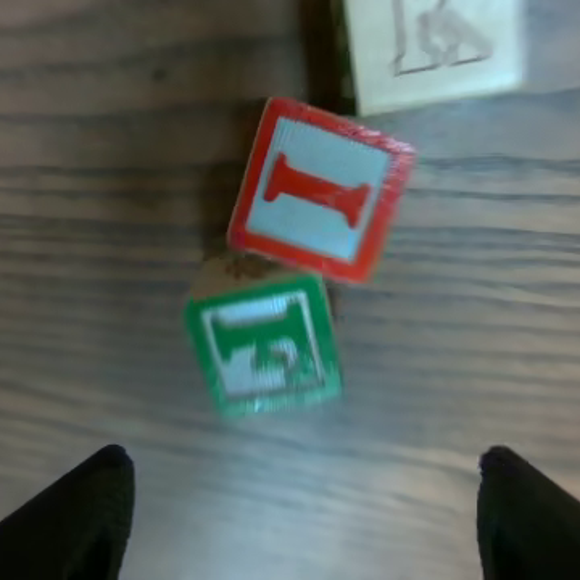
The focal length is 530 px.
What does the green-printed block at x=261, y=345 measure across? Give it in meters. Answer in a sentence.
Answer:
A grasp on the green-printed block at x=261, y=345 requires a jaw opening of about 0.029 m.
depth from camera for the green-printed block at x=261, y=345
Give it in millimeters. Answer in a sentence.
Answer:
Relative to the camera, the green-printed block at x=261, y=345 sits at a depth of 111 mm.
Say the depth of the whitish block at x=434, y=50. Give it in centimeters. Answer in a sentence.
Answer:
Relative to the camera, the whitish block at x=434, y=50 sits at a depth of 9.2 cm.
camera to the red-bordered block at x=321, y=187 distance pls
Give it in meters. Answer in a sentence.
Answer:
Along the camera's viewing axis, the red-bordered block at x=321, y=187 is 0.100 m out.
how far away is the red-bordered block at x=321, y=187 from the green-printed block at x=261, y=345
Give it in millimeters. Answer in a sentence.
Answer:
distance from the green-printed block at x=261, y=345 to the red-bordered block at x=321, y=187 is roughly 35 mm
